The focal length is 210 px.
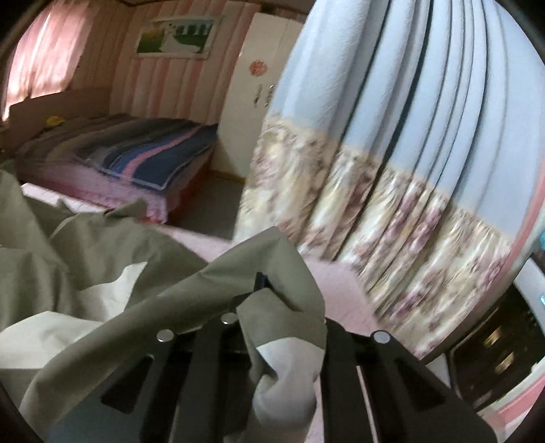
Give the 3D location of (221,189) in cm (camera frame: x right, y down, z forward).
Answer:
(-57.8, -38.8, 227.2)

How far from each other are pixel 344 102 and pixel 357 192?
170 mm

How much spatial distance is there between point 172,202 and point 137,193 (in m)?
0.24

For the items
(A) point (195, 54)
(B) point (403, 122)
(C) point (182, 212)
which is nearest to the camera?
(B) point (403, 122)

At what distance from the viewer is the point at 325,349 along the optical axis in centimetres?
6.8

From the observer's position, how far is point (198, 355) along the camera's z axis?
59 mm

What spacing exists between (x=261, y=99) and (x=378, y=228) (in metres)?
2.18

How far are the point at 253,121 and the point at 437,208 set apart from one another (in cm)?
221.6

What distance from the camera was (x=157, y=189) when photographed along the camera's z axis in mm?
1041

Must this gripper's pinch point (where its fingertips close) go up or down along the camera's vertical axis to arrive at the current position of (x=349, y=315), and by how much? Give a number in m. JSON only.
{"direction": "down", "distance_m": 0.122}

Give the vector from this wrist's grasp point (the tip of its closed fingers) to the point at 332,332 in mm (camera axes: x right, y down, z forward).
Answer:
(23, 9, -52)

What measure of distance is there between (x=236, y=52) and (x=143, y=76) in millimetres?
1447

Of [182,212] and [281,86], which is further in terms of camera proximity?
[182,212]

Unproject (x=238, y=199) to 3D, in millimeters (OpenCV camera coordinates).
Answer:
(-370, -265, 2199)

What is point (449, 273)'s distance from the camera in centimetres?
43.5

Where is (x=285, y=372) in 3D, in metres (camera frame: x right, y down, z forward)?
(0.004, 0.048, 0.055)

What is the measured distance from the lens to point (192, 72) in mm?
2211

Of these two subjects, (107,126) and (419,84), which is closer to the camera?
(419,84)

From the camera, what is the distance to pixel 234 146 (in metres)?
2.31

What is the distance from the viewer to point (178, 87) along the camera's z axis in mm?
2310

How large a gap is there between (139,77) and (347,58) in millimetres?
3452

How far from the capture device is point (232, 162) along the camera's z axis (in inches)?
95.04

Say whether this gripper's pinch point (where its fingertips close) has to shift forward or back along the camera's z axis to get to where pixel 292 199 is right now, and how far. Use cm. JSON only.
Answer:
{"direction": "forward", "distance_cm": 23.5}

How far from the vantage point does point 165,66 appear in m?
2.09

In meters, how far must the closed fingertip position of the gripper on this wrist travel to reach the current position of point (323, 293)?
0.26

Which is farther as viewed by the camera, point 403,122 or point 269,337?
point 403,122

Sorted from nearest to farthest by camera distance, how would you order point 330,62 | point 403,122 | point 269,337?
point 269,337
point 330,62
point 403,122
